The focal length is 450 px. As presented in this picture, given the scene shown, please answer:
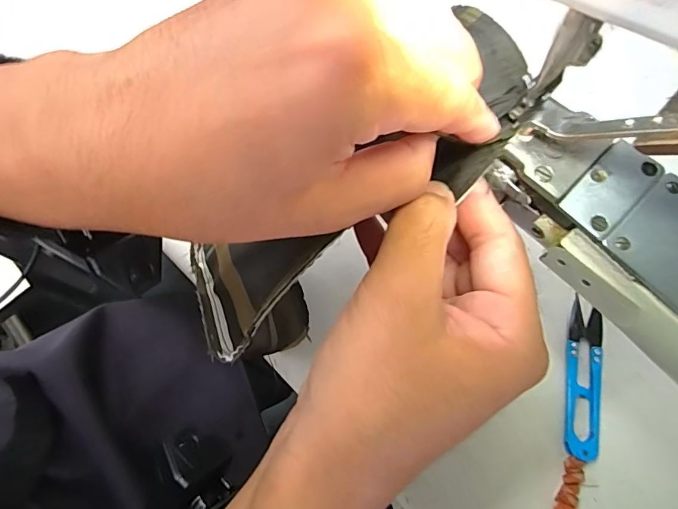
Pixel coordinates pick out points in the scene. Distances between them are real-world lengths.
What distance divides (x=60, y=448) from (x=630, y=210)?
1.356 ft

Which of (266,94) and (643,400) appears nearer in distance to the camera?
(266,94)

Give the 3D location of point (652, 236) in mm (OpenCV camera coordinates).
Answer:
(120, -7, 174)

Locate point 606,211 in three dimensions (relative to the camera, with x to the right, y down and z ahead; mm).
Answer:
(105, -17, 178)

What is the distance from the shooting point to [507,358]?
15.4 cm

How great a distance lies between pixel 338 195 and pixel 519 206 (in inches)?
3.73

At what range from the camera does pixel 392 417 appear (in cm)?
14.5

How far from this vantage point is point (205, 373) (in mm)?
398

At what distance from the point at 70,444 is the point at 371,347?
32.9 centimetres

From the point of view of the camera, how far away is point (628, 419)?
28.0cm

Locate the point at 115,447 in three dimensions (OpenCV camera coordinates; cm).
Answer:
(-17.8, 15.4, 36.2)

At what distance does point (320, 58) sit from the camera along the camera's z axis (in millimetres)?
103

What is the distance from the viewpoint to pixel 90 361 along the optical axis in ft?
1.27

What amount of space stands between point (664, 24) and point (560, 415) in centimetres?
25.5

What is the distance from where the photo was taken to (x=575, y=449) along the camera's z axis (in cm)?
26.6

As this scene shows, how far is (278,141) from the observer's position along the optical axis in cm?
11.2

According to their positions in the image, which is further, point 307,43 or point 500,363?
point 500,363

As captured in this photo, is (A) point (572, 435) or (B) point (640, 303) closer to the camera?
(B) point (640, 303)

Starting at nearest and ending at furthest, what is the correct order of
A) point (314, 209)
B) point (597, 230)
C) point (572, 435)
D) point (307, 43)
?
point (307, 43), point (314, 209), point (597, 230), point (572, 435)

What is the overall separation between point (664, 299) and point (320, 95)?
0.15 metres

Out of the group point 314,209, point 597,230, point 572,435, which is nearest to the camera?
point 314,209

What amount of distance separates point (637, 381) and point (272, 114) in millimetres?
296

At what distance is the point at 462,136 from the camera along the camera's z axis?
16.4 centimetres
